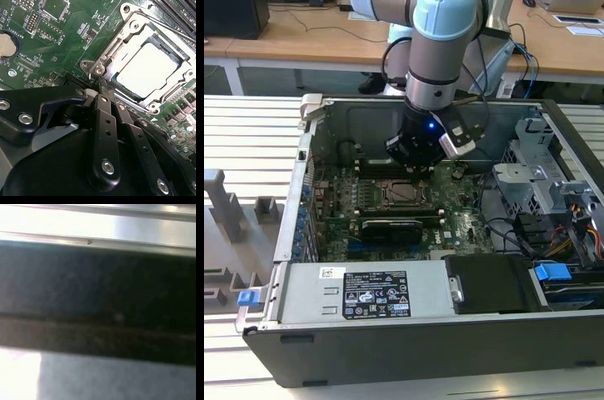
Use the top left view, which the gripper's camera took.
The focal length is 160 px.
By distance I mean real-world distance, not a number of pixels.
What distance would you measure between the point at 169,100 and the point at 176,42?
0.062m

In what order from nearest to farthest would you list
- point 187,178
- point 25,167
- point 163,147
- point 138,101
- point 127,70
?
point 25,167 < point 187,178 < point 163,147 < point 127,70 < point 138,101

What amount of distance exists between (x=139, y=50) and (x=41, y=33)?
3.21 inches

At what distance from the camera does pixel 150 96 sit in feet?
0.533

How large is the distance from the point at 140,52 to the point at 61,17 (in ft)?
0.228

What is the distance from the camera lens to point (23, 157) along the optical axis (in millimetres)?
64

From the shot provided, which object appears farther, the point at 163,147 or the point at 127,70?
the point at 127,70

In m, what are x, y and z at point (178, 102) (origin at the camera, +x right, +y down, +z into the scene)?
(0.086, 0.005, 0.176)

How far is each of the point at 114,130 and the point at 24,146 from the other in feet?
0.150

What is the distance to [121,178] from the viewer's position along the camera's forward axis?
0.225ft

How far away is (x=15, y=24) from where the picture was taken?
127 millimetres

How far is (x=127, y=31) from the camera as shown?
0.128 metres

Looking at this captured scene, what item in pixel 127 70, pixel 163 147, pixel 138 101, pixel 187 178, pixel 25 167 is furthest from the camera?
pixel 138 101

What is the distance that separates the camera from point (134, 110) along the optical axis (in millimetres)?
180

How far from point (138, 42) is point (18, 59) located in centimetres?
10.5

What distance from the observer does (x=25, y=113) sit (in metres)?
0.072

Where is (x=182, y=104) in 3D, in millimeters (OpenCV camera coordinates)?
(91, 7, 177)

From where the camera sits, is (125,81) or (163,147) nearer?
(163,147)

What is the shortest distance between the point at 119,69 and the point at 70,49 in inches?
1.83

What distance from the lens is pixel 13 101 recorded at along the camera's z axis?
74 mm

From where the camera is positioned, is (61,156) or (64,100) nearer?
(61,156)

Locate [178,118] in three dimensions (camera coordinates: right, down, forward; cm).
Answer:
(8.7, 2.2, 17.9)

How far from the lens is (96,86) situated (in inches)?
5.77
